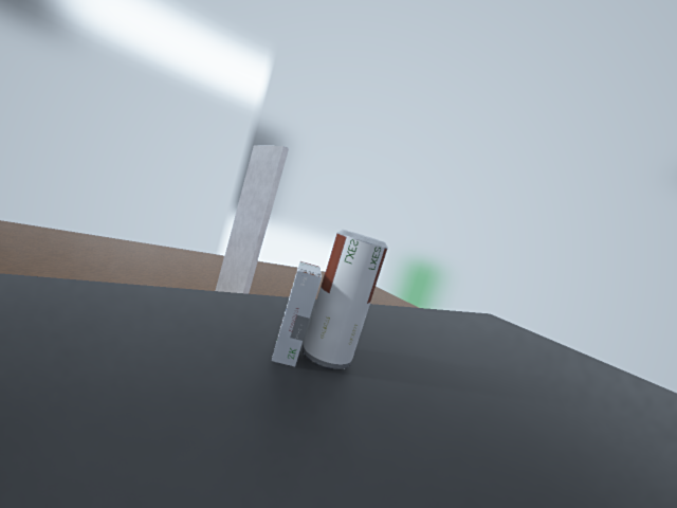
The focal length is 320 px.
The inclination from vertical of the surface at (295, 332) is 0°.
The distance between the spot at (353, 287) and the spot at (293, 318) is 6.2 centimeters.
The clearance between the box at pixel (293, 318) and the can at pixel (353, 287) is 0.5 centimeters.
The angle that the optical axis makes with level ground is 6°.
